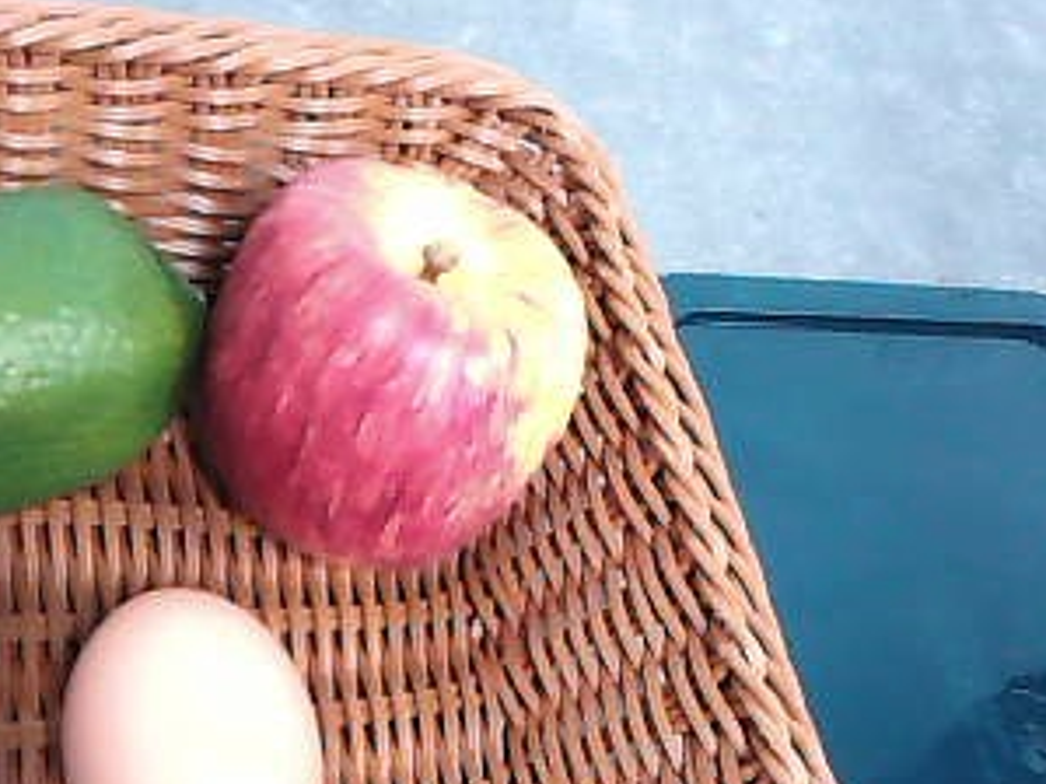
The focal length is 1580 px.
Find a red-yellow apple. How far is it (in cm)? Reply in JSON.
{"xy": [397, 337], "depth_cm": 27.5}
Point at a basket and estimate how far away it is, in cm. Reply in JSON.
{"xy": [575, 757], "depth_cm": 31.3}
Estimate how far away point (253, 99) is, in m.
0.32
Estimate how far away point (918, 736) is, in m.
0.38
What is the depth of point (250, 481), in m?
0.30
